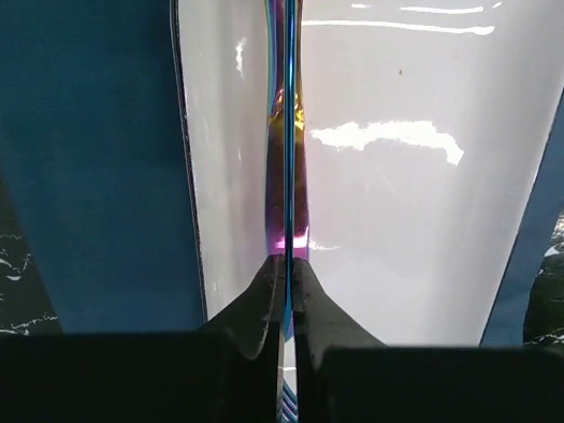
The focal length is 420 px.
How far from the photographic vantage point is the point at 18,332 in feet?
0.770

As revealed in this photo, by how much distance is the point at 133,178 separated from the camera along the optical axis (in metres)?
0.197

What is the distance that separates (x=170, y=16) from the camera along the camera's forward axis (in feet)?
0.539

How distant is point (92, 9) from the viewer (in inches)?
6.36

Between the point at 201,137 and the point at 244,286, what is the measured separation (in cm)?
9.0

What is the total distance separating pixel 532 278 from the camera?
0.259 metres

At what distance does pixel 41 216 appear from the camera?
20.1 centimetres

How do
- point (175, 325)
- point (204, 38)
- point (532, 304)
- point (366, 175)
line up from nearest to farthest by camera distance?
point (204, 38) → point (366, 175) → point (175, 325) → point (532, 304)

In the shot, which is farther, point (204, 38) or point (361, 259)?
point (361, 259)

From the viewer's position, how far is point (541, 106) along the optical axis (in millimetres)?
190

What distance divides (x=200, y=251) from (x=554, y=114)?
18.4 cm

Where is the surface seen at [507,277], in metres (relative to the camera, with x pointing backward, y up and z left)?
(-0.254, -0.041, -0.140)

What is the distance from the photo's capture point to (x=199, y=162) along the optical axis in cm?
16.7

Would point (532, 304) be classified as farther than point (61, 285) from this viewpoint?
Yes

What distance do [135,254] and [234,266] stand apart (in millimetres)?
52

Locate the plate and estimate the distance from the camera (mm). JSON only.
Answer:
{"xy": [434, 221], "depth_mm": 212}

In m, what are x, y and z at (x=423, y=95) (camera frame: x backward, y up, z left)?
(-0.180, 0.051, -0.062)

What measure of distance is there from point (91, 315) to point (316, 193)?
5.57 inches

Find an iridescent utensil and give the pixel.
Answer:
(286, 134)
